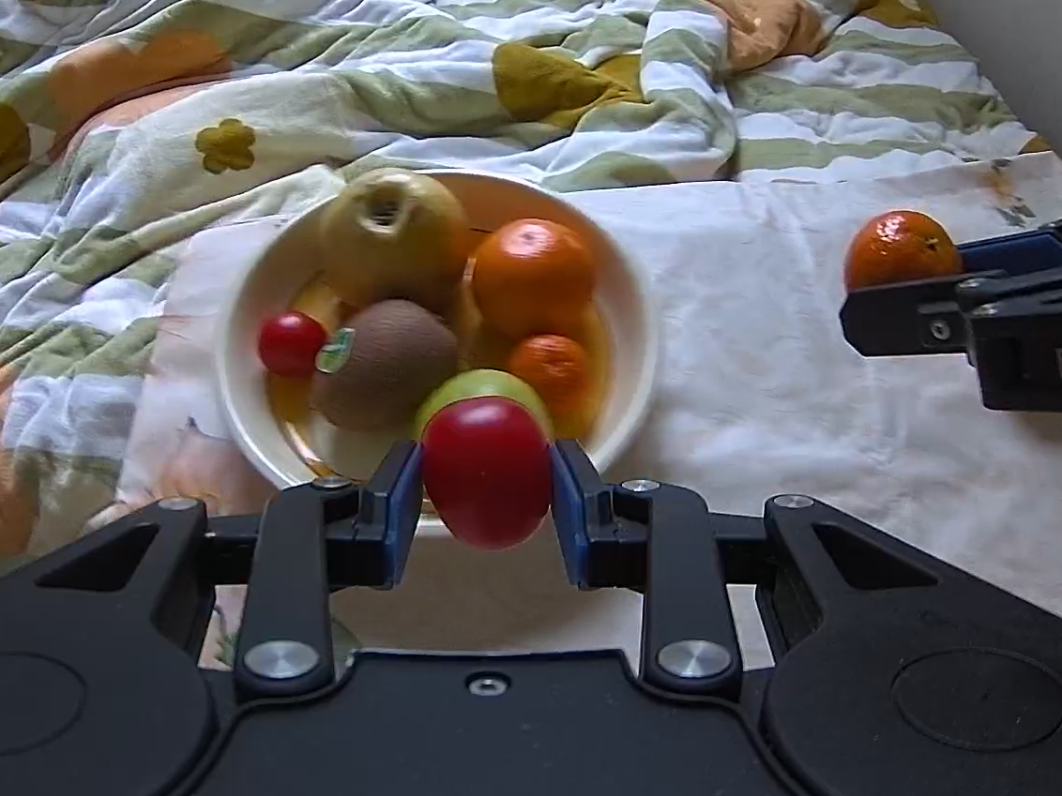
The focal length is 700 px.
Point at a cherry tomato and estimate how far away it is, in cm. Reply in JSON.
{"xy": [291, 339], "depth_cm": 29.8}
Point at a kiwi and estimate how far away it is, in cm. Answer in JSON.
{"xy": [390, 356], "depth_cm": 27.2}
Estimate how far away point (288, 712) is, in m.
0.055
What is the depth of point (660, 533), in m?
0.091
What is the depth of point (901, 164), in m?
0.630
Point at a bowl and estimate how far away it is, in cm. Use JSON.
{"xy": [286, 267], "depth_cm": 33.4}
